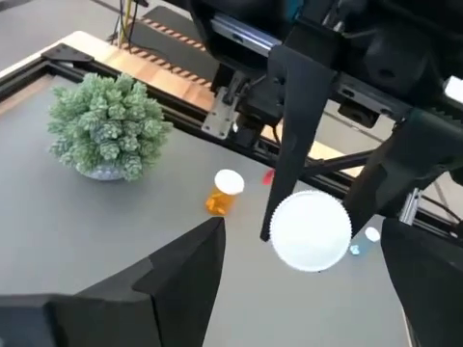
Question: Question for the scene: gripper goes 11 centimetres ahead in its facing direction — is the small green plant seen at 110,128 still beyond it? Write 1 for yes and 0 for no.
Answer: 1

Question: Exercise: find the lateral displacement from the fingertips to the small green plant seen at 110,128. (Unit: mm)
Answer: 205 left

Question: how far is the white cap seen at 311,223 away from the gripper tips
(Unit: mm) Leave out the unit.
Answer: 11

